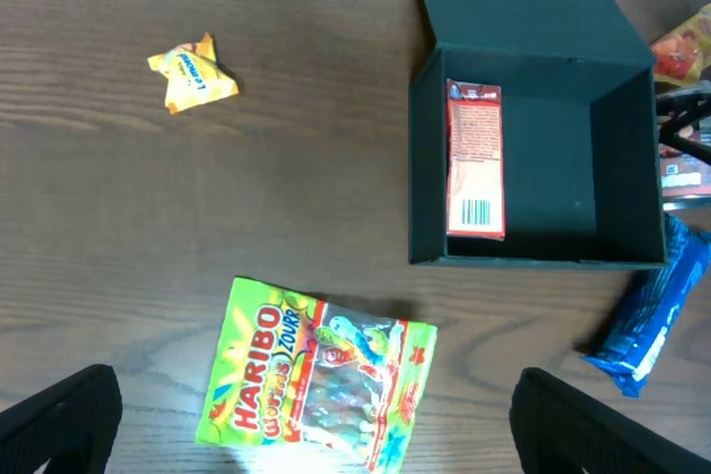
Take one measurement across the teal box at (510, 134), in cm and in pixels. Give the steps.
Actual span ≈ 21.4 cm
Edges: (410, 134), (656, 134)
Span in the image = 656 − 410 = 246 px
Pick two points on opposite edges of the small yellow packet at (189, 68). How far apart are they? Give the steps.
Actual span ≈ 5.6 cm
Edges: (180, 47), (204, 102)
Span in the image = √((204 − 180)² + (102 − 47)²) = 60 px
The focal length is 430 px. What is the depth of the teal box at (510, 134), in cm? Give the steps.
Depth = focal length × actual span / span in the image = 430 × 21.4 / 246 = 37.4 cm
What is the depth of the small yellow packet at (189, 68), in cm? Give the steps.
Depth = focal length × actual span / span in the image = 430 × 5.6 / 60 = 40.1 cm
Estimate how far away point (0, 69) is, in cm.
40.3
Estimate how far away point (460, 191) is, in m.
0.38
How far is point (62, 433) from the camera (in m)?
0.07
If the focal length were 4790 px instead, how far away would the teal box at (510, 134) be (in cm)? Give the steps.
Depth = focal length × actual span / span in the image = 4790 × 21.4 / 246 = 416.7 cm
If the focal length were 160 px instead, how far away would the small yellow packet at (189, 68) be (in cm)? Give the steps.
Depth = focal length × actual span / span in the image = 160 × 5.6 / 60 = 14.9 cm
